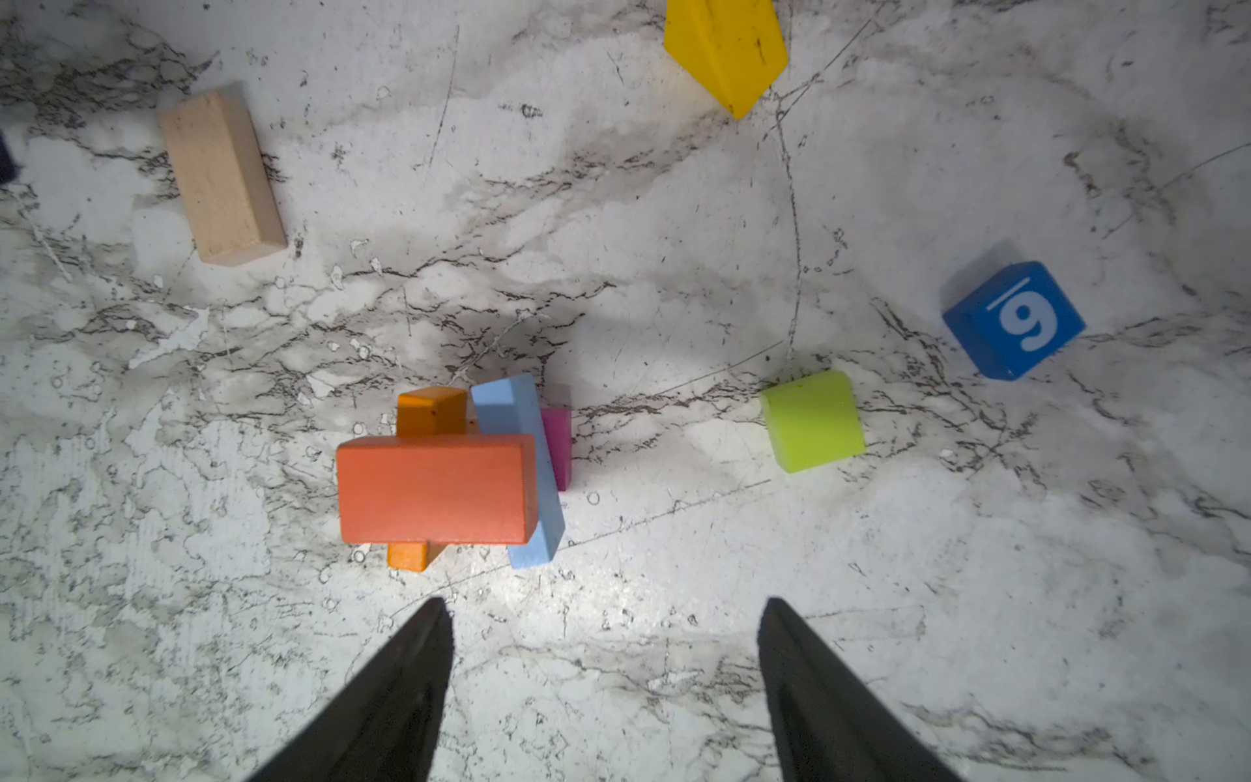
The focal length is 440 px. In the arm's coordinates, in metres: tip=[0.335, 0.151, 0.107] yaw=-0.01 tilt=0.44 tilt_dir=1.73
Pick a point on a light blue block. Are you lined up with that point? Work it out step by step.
Light blue block: at (505, 400)
Where the gripper would land: (619, 492)
Offset right in the image ≈ -0.035 m
Offset up in the image ≈ 0.042 m
Image right, in the arm's axes = (cos(yaw), sin(yaw)) = (cos(-0.01), sin(-0.01)) = (1.000, -0.010)
Image up, in the arm's axes = (-sin(yaw), cos(yaw)) = (0.010, 1.000)
Move = offset right × image right + offset up × image up = -0.035 × (1.000, -0.010) + 0.042 × (0.010, 1.000) = (-0.035, 0.042) m
Goal = tip + move = (0.335, 0.151) + (-0.035, 0.042) = (0.300, 0.193) m
Distance to move = √((-0.035)² + 0.042²) = 0.055 m
Lined up (within 0.02 m)? 0.055 ≥ 0.02, so no
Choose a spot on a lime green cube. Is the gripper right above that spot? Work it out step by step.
Lime green cube: at (810, 408)
Where the gripper would land: (619, 492)
Offset right in the image ≈ 0.073 m
Offset up in the image ≈ 0.037 m
Image right, in the arm's axes = (cos(yaw), sin(yaw)) = (cos(-0.01), sin(-0.01)) = (1.000, -0.010)
Image up, in the arm's axes = (-sin(yaw), cos(yaw)) = (0.010, 1.000)
Move = offset right × image right + offset up × image up = 0.073 × (1.000, -0.010) + 0.037 × (0.010, 1.000) = (0.073, 0.036) m
Goal = tip + move = (0.335, 0.151) + (0.073, 0.036) = (0.408, 0.187) m
Distance to move = √(0.073² + 0.036²) = 0.081 m
Lined up (within 0.02 m)? 0.081 ≥ 0.02, so no
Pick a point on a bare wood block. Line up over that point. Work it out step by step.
Bare wood block: at (210, 137)
Where the gripper would land: (619, 492)
Offset right in the image ≈ -0.166 m
Offset up in the image ≈ 0.138 m
Image right, in the arm's axes = (cos(yaw), sin(yaw)) = (cos(-0.01), sin(-0.01)) = (1.000, -0.010)
Image up, in the arm's axes = (-sin(yaw), cos(yaw)) = (0.010, 1.000)
Move = offset right × image right + offset up × image up = -0.166 × (1.000, -0.010) + 0.138 × (0.010, 1.000) = (-0.165, 0.140) m
Goal = tip + move = (0.335, 0.151) + (-0.165, 0.140) = (0.170, 0.291) m
Distance to move = √((-0.165)² + 0.140²) = 0.216 m
Lined up already (within 0.02 m)? 0.216 ≥ 0.02, so no
